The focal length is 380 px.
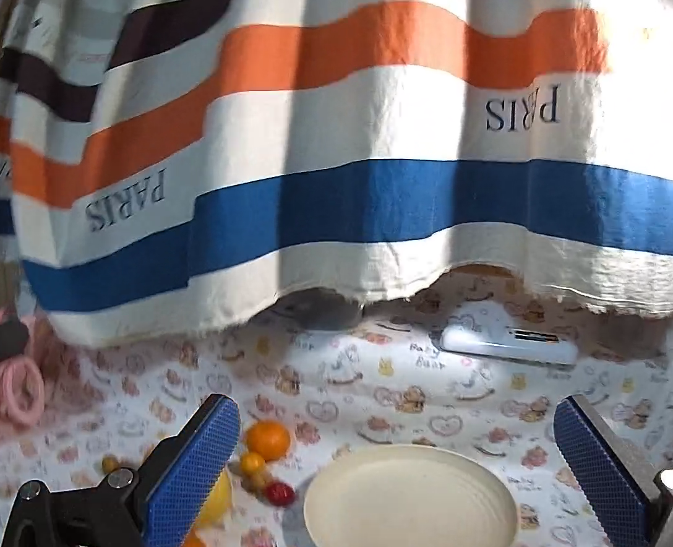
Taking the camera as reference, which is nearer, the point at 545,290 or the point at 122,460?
the point at 545,290

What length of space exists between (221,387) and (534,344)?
352 mm

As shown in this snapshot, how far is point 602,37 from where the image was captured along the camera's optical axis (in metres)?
0.205

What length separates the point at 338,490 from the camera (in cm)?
33.3

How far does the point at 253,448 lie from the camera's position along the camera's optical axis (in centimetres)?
37.8

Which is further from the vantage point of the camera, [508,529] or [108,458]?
[108,458]

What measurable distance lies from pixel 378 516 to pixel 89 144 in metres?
0.494

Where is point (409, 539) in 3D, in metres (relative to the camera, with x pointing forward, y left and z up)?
(0.271, -0.055, -0.235)

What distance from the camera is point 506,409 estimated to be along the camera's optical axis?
0.344 meters

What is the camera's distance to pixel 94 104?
1.112 ft

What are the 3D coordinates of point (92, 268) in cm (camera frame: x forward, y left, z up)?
(40.2, 30.6, 0.9)

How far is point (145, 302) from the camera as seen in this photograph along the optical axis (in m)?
0.377

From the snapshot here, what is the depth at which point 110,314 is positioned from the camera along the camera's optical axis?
0.391m

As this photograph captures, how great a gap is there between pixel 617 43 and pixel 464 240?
9.69 inches

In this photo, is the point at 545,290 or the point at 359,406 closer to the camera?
the point at 545,290

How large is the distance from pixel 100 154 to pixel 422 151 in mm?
352

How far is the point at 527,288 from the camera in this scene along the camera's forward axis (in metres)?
0.305

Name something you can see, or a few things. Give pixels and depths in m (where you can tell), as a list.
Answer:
- cream plate (410,516): 0.298 m
- apple (215,501)
- white box (506,346): 0.332 m
